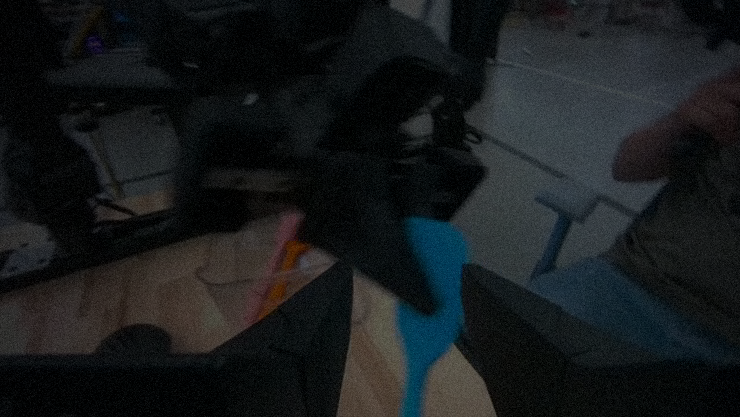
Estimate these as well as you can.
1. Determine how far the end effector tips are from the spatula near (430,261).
roughly 64 mm
